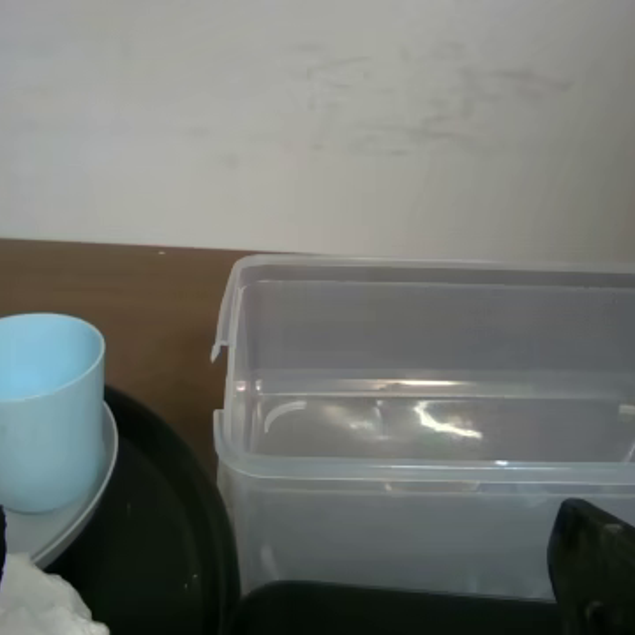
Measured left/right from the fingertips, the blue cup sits 13 centimetres to the left.
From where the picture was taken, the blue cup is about 30 centimetres away.
